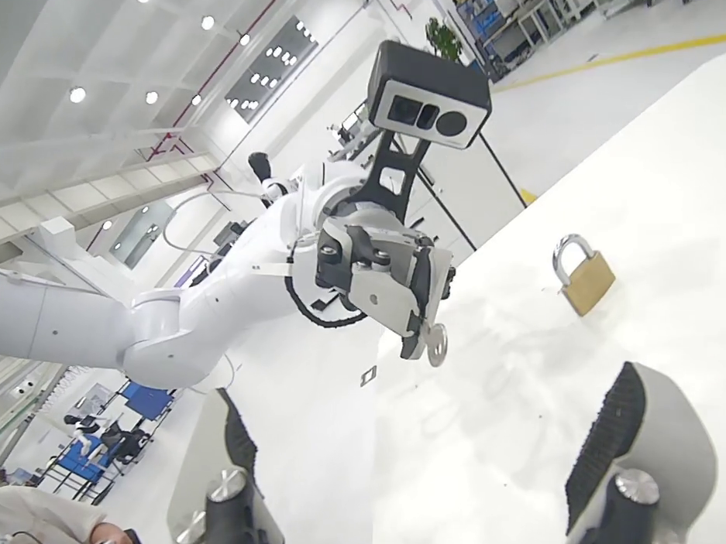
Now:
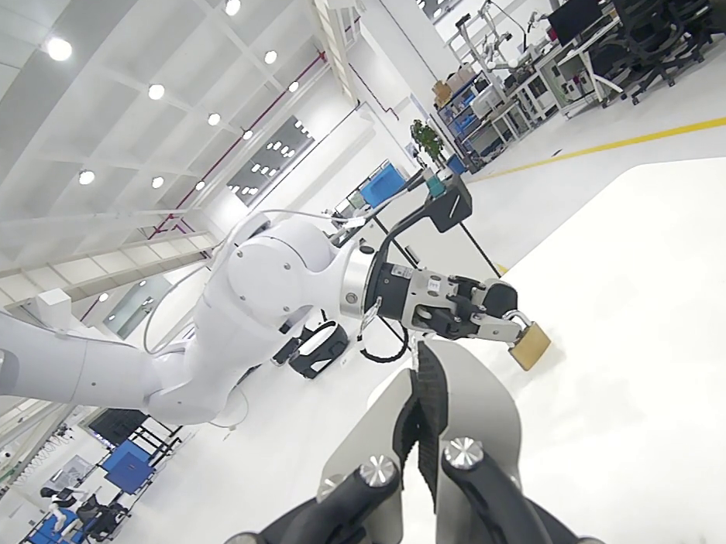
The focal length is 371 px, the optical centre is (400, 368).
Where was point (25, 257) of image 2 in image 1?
[23, 184]
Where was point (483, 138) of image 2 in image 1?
[508, 40]
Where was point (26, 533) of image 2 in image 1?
[55, 457]
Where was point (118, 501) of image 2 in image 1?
[140, 426]
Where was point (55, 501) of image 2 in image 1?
[79, 427]
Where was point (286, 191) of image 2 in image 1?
[288, 105]
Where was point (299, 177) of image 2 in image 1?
[302, 88]
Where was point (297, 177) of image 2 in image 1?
[300, 88]
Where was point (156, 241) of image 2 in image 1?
[154, 163]
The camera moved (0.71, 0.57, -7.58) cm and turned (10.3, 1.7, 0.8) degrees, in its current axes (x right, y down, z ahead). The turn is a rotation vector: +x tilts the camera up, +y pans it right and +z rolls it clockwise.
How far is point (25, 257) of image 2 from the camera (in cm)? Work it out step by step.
Match in image 1: (23, 184)
Lens distortion: too large to triangulate
Depth by eye: about 417.5 cm
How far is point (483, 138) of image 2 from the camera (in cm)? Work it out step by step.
Match in image 1: (508, 40)
Lens distortion: too large to triangulate
Depth by eye: about 560.1 cm
